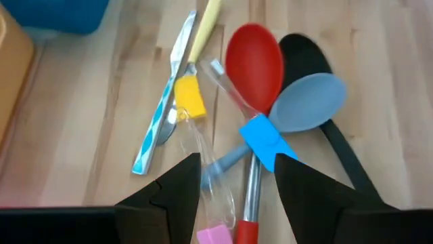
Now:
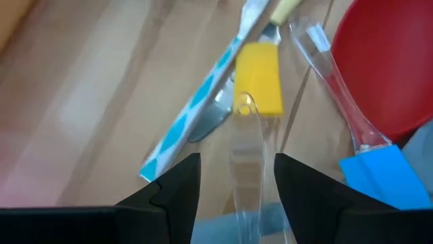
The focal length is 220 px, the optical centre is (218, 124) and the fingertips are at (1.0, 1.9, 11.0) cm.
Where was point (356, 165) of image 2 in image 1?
[248, 131]
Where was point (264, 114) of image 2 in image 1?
[194, 117]
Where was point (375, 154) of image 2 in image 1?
[255, 122]
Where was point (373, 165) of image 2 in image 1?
[256, 129]
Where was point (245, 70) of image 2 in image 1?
[180, 95]
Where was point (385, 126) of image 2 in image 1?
[259, 106]
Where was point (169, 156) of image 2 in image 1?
[147, 156]
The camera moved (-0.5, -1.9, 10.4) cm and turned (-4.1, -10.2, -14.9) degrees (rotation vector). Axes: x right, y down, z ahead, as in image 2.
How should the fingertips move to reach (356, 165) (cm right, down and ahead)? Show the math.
Match in image 1: (248, 131)
Lens distortion: small
Without the rotation = (248, 131) rotated by (4.1, 10.2, 14.9) degrees = (288, 128)
Parallax in x = 288 − 356 = -68 px
Pixels from centre = 288 − 218 = 70 px
Depth = (focal length × move right − pixels from centre × move ahead) / parallax = (220 × (-0.5) − 70 × 10.4) / (-68) = (-110 − 728) / (-68) = -838 / (-68) = 12.3 cm
Right of the camera = (x − centre x) × depth / focal length = (356 − 218) × 12.3 / 220 = 7.7 cm
Down from the camera = (y − centre y) × depth / focal length = (165 − 124) × 12.3 / 220 = 2.3 cm
From the fingertips = (right, down, depth) − fingertips = (7.7, 2.3, 12.3) − (1.0, 1.9, 11.0) = (6.7, 0.4, 1.3) cm
If I closed now, would that point be between the fingertips? no
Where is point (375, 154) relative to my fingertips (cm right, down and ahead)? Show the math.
Match in image 1: (255, 122)
Lens distortion: small
Without the rotation = (255, 122) rotated by (4.1, 10.2, 14.9) degrees = (298, 121)
Parallax in x = 298 − 375 = -77 px
Pixels from centre = 298 − 218 = 80 px
Depth = (focal length × move right − pixels from centre × move ahead) / parallax = (220 × (-0.5) − 80 × 10.4) / (-77) = (-110 − 832) / (-77) = -942 / (-77) = 12.2 cm
Right of the camera = (x − centre x) × depth / focal length = (375 − 218) × 12.2 / 220 = 8.7 cm
Down from the camera = (y − centre y) × depth / focal length = (154 − 124) × 12.2 / 220 = 1.7 cm
From the fingertips = (right, down, depth) − fingertips = (8.7, 1.7, 12.2) − (1.0, 1.9, 11.0) = (7.7, -0.2, 1.2) cm
If I closed now, would that point be between the fingertips? no
